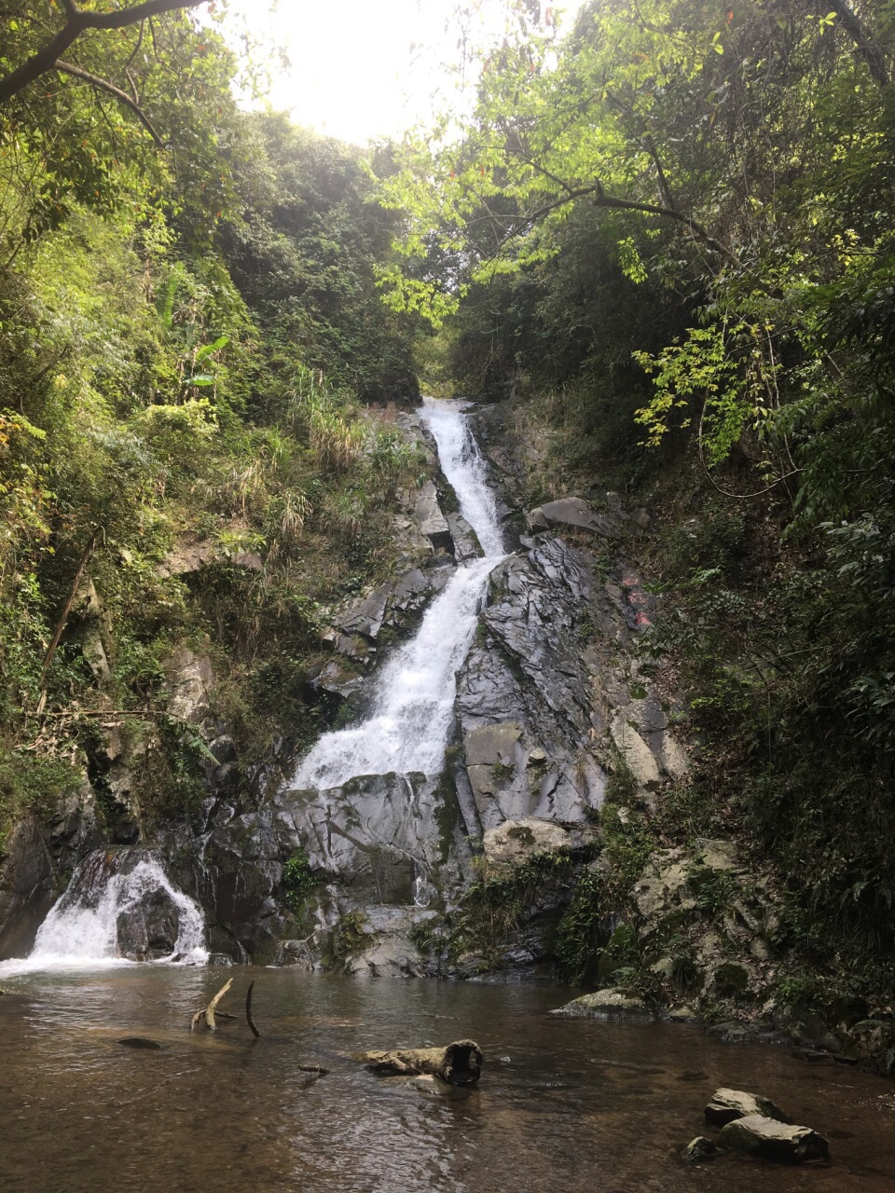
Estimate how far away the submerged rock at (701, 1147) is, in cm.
320.5
